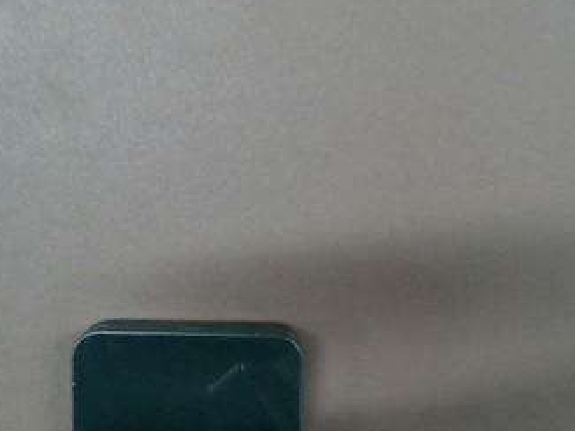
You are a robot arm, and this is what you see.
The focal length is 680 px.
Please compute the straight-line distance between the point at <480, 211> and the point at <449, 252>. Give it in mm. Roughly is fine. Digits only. 17
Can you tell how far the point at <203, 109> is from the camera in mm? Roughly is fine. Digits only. 219
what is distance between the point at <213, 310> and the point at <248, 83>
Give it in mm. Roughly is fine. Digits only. 75
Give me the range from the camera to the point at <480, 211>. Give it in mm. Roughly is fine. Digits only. 224
